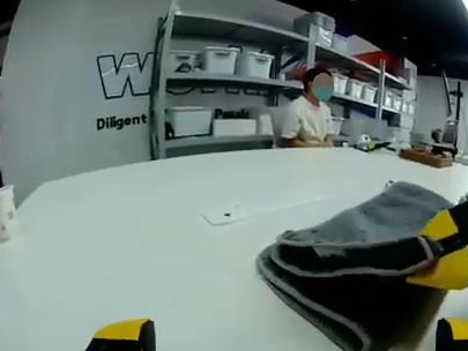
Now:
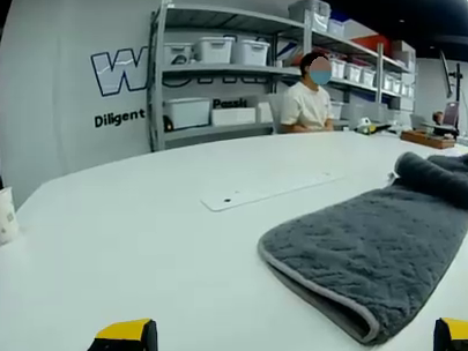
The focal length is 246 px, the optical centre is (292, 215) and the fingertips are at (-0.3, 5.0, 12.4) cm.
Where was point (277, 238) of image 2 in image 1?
[276, 254]
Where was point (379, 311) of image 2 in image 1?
[372, 328]
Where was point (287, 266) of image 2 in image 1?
[285, 282]
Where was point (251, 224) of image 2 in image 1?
[250, 239]
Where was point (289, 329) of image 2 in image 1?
[285, 343]
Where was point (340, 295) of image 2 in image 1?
[335, 312]
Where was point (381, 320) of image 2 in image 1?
[374, 337]
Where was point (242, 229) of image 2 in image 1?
[241, 244]
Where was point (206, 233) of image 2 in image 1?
[206, 246]
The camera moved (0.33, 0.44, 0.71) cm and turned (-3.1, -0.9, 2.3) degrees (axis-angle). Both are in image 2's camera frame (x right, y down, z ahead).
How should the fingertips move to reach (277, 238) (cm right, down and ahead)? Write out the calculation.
In image 1: (276, 254)
Lens distortion: small
With the camera's turn undone = (276, 254) rotated by (3.1, 0.9, -2.3) degrees = (281, 241)
Parallax in x = 281 - 277 = 4 px, too small to triangulate
Estimated depth ≈ 24.9 cm
Right of the camera = (x - centre x) × depth / focal length = (277 - 292) × 24.9 / 246 = -1.5 cm
Down from the camera = (y - centre y) × depth / focal length = (238 - 215) × 24.9 / 246 = 2.3 cm
From the fingertips = (right, down, depth) - fingertips = (-1.5, 2.3, 24.9) - (-0.3, 5.0, 12.4) = (-1.2, -2.7, 12.5) cm
Would closing now pinch that exact spot? no
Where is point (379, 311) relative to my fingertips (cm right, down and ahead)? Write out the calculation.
In image 1: (372, 328)
Lens distortion: too large to triangulate
Estimated depth ≈ 15.0 cm
Right of the camera ≈ 5.9 cm
Down from the camera ≈ 6.5 cm
From the fingertips = (right, down, depth) - fingertips = (5.9, 6.5, 15.0) - (-0.3, 5.0, 12.4) = (6.2, 1.5, 2.6) cm
Would closing now pinch that exact spot? no
